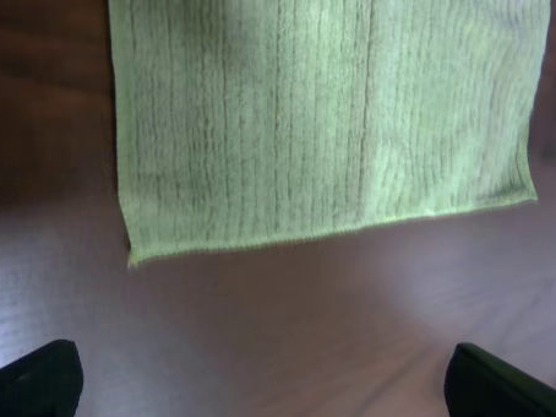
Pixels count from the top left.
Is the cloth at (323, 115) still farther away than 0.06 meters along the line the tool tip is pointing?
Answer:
Yes
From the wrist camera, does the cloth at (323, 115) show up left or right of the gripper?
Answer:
Right
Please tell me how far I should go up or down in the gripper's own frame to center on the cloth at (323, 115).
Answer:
0.031 meters up
